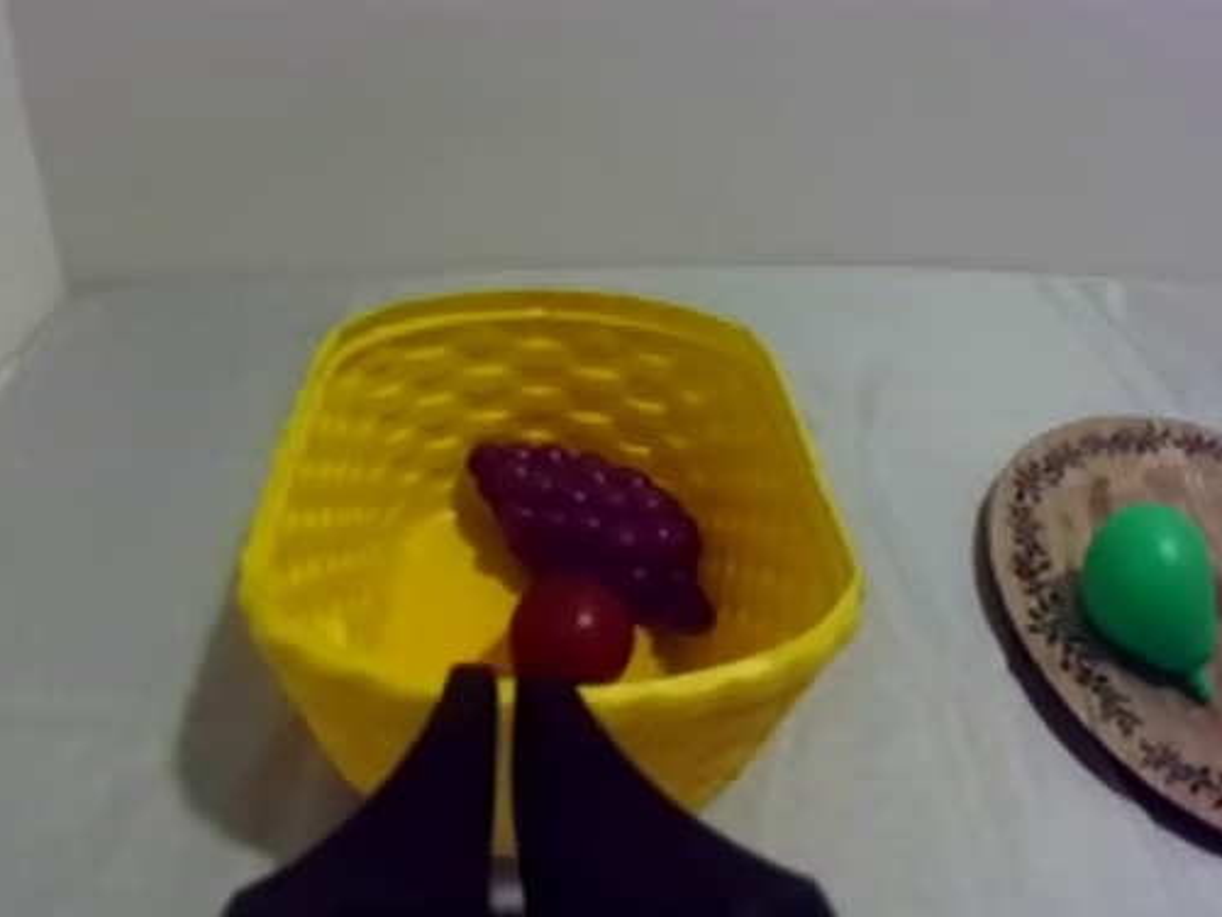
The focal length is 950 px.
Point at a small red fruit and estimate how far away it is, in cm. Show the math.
Location: (571, 637)
Opposite edges: (510, 629), (632, 629)
Apparent size = 632 - 510 = 122 px
Physical size ≈ 4.7 cm
Depth = focal length × physical size / apparent size = 950 × 4.7 / 122 = 36.6 cm
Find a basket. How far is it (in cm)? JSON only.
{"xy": [611, 374], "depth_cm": 43.3}
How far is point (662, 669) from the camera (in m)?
0.375
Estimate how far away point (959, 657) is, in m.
0.382
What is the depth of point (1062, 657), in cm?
35.8
